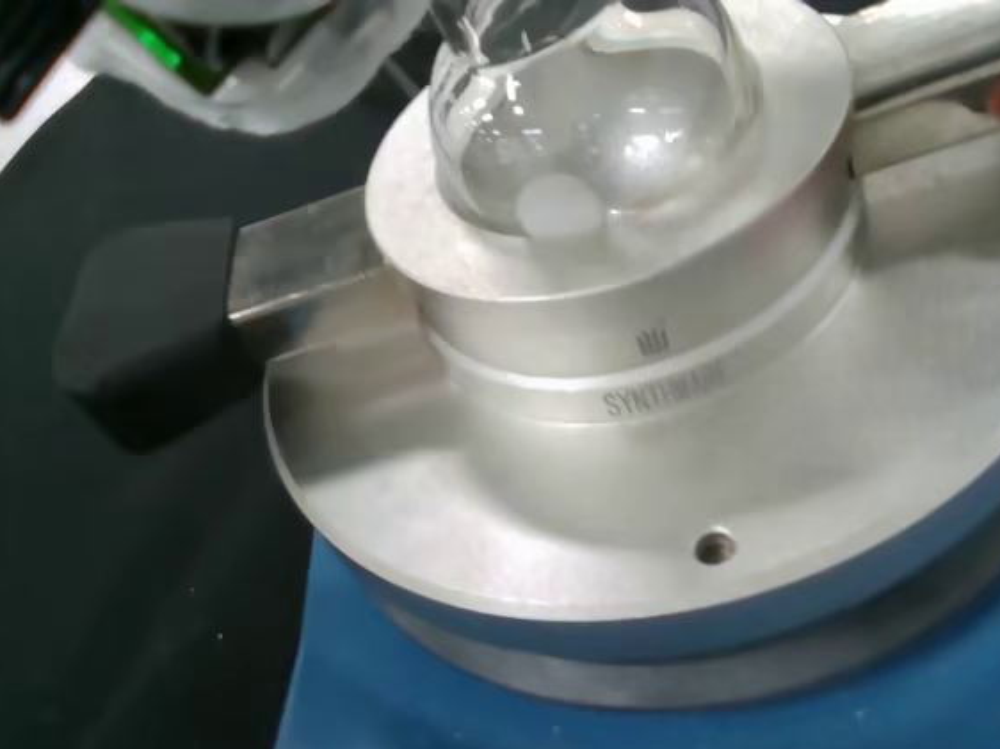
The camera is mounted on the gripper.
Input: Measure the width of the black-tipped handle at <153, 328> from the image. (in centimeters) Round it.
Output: 3 cm
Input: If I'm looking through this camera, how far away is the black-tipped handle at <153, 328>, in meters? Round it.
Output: 0.18 m
